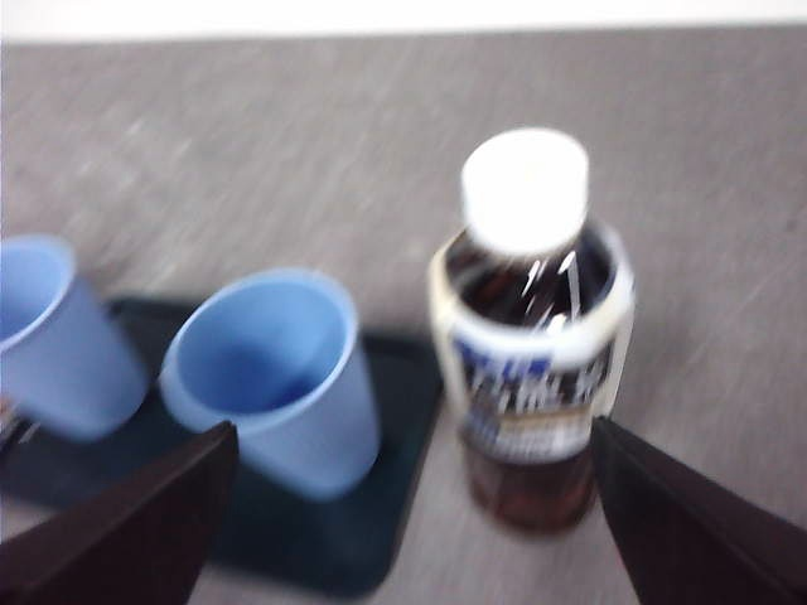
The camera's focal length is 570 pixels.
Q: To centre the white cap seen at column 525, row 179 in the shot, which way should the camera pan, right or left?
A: right
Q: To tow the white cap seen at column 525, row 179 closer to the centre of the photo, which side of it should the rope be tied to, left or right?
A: left
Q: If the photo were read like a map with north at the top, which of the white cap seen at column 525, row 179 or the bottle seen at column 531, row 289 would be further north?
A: the white cap
